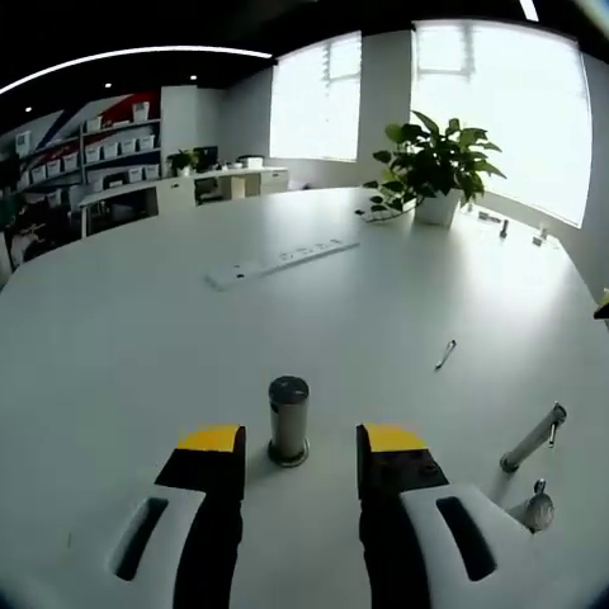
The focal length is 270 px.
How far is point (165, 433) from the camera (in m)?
0.160
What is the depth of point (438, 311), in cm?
30.5
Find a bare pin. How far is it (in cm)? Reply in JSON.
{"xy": [289, 412], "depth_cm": 12.0}
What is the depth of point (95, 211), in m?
3.192
